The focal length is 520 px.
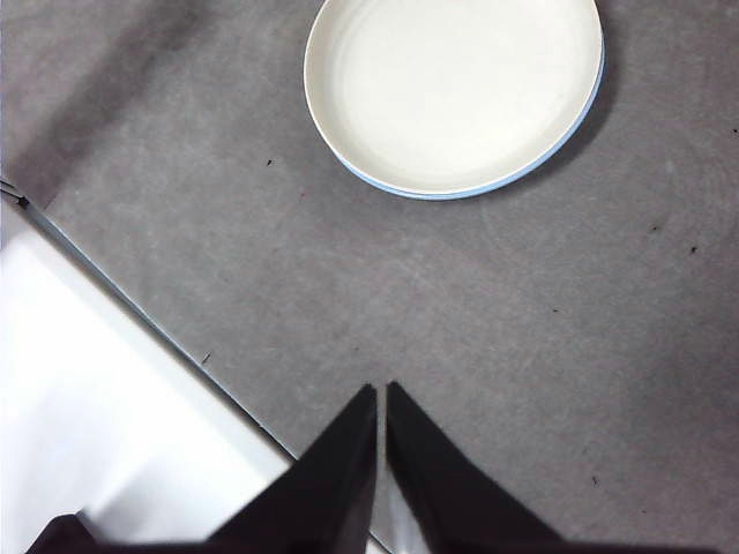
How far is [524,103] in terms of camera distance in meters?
0.356

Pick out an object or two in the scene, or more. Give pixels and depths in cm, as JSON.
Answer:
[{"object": "blue plate", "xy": [584, 110], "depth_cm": 32.5}, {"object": "white plate", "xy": [453, 88], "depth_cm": 37.4}]

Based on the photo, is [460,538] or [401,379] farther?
[401,379]

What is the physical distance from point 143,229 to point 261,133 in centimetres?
12.3

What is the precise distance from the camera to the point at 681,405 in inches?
11.52

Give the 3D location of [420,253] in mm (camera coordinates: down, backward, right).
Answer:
(-15, -356, 29)

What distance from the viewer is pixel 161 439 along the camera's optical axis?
0.368m

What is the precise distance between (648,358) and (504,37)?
0.239m

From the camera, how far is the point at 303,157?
40.2 centimetres

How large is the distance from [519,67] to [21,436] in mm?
461

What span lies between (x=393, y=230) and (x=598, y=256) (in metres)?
0.134

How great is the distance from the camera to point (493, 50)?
374mm

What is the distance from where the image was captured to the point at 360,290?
14.17 inches

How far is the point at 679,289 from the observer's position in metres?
0.307

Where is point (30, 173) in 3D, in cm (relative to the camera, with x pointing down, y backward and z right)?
(-9.2, -47.2, -31.4)

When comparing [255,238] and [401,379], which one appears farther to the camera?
[255,238]

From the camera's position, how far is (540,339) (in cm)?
32.0

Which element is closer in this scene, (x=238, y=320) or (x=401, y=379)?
(x=401, y=379)
